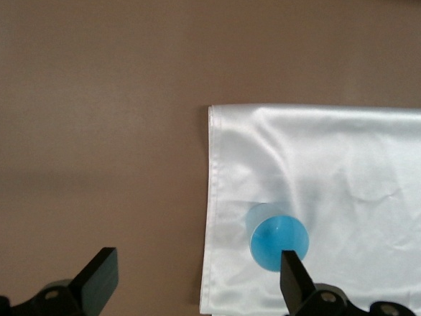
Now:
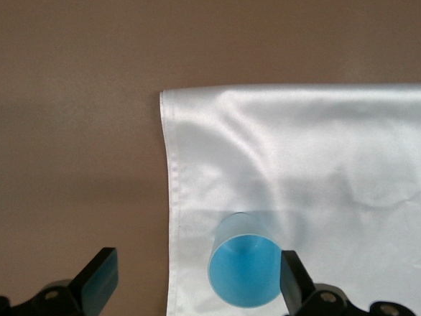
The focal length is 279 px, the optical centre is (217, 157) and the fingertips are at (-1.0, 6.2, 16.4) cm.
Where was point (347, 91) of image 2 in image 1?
[348, 111]
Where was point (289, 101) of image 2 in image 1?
[306, 117]
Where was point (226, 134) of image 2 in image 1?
[259, 141]
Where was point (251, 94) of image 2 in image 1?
[278, 111]
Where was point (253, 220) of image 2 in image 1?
[274, 209]
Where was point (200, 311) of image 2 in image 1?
[229, 284]
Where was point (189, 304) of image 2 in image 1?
[220, 278]
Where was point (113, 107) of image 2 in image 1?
[167, 116]
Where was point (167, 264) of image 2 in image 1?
[203, 246]
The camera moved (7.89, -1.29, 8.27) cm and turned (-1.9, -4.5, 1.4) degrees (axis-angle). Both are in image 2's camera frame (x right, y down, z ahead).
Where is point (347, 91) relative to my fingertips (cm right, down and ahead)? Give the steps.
Same point in image 1: (348, 111)
Lens distortion: small
With the camera's turn undone = (348, 111) rotated by (1.9, 4.5, -1.4) degrees = (375, 96)
Parallax in x = 375 - 347 = 28 px
Pixels from centre = 375 - 217 = 158 px
Depth = (focal length * move right - pixels from centre * move ahead) / parallax = (279 * 7.89 - 158 * 8.27) / 28 = (2201.31 - 1306.66) / 28 = 894.65 / 28 = 32.0 cm
Right of the camera ≈ 15.1 cm
Down from the camera ≈ -7.6 cm
Offset = (right, down, depth) - fingertips = (15.1, -7.6, 32.0) - (-1.0, 6.2, 16.4) = (16.1, -13.8, 15.6) cm
Between the fingers? no
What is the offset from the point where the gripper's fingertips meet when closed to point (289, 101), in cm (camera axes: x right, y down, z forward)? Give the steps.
Same point in image 1: (306, 117)
Lens distortion: small
With the camera's turn undone = (306, 117) rotated by (1.9, 4.5, -1.4) degrees = (330, 104)
Parallax in x = 330 - 289 = 41 px
Pixels from centre = 330 - 217 = 113 px
Depth = (focal length * move right - pixels from centre * move ahead) / parallax = (279 * 7.89 - 113 * 8.27) / 41 = (2201.31 - 934.51) / 41 = 1266.8 / 41 = 30.9 cm
Right of the camera = (x - centre x) * depth / focal length = (289 - 217) * 30.9 / 279 = 8.0 cm
Down from the camera = (y - centre y) * depth / focal length = (101 - 157) * 30.9 / 279 = -6.2 cm
Offset = (right, down, depth) - fingertips = (8.0, -6.2, 30.9) - (-1.0, 6.2, 16.4) = (9.0, -12.4, 14.5) cm
Between the fingers? no
